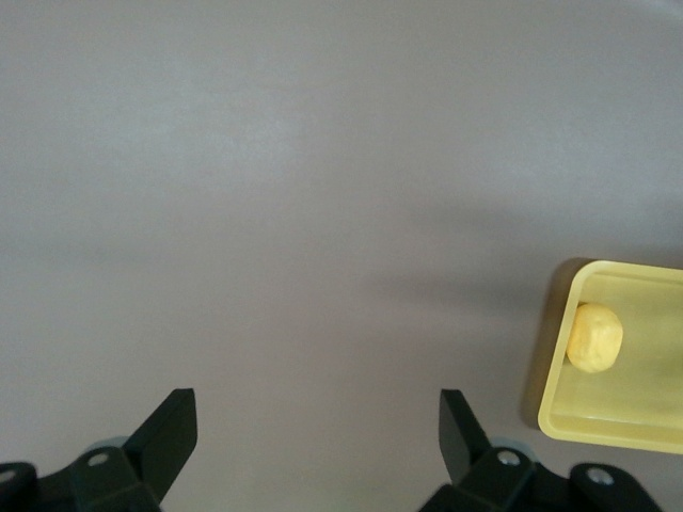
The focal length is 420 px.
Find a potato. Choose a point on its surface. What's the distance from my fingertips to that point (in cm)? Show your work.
Where the fingertips would meet: pixel (318, 416), depth ≈ 16.4 cm
Potato: pixel (593, 338), depth ≈ 52.4 cm
Ahead = object depth − fingertip depth = 52.4 − 16.4 = 36.0 cm
Right of the fingertips ≈ 32.9 cm
Down from the fingertips ≈ 3.8 cm
Distance = √(ahead² + right² + down²) = √(36.0² + 32.9² + 3.8²) = 48.9 cm
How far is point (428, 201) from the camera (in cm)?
54.2
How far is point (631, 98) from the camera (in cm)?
50.7
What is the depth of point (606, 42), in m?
0.496
